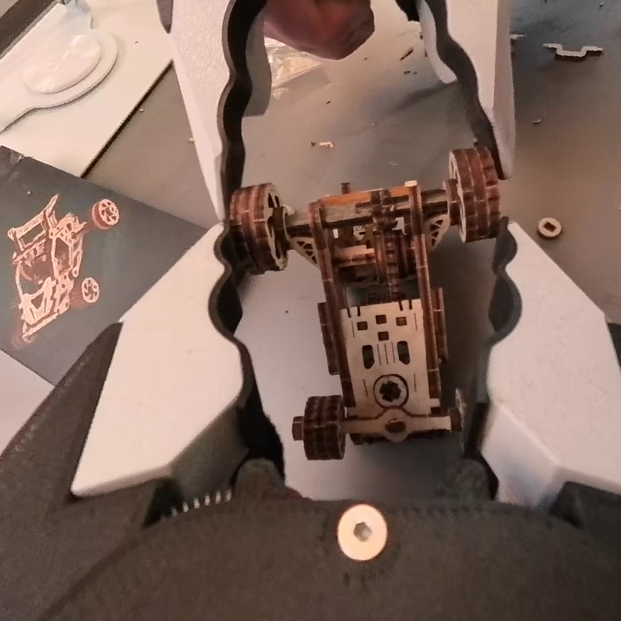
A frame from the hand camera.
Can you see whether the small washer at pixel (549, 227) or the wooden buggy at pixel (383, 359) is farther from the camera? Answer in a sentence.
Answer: I'd go with the small washer.
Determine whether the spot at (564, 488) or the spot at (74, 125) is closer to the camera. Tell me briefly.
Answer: Going with the spot at (564, 488).
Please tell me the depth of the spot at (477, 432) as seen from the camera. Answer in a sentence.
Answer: That's 2.9 in.
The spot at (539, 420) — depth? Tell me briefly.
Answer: Approximately 2.5 in.
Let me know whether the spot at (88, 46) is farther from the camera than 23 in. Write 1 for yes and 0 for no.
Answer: 0
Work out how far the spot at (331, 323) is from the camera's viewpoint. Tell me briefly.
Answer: About 5.7 in.
